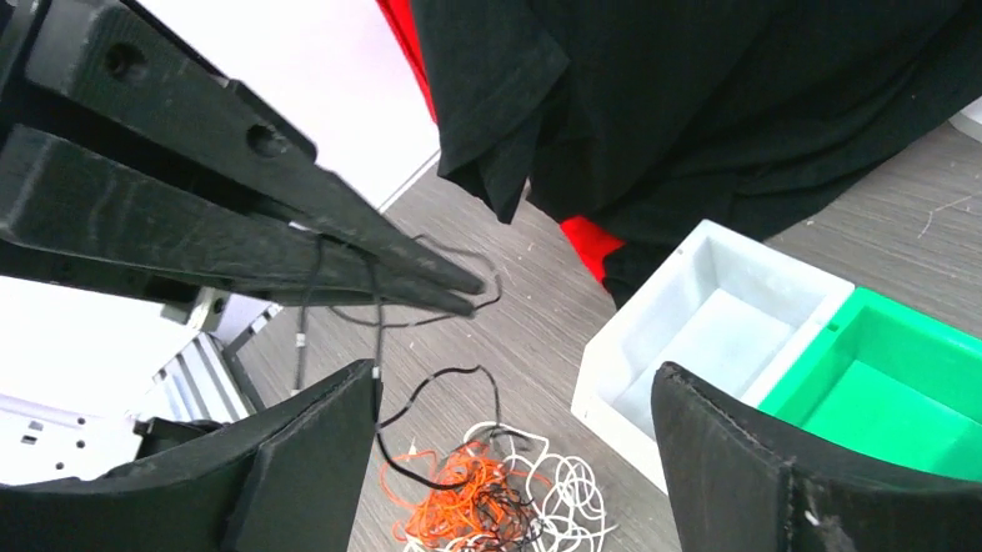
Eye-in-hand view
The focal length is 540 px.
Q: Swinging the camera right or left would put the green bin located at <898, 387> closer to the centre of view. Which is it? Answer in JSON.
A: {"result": "right"}
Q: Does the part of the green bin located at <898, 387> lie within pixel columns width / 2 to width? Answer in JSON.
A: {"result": "yes"}
